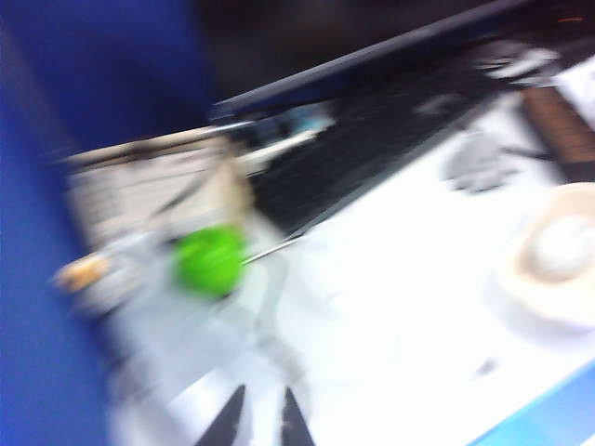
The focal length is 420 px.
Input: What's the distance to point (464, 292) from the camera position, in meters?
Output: 0.471 meters
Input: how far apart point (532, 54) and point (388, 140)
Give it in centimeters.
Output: 40.9 centimeters
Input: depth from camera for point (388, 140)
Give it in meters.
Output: 0.620 meters
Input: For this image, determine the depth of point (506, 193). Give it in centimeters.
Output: 56.5 centimeters
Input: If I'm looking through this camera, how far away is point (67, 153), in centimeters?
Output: 65.7 centimeters
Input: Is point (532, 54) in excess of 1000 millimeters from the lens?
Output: no
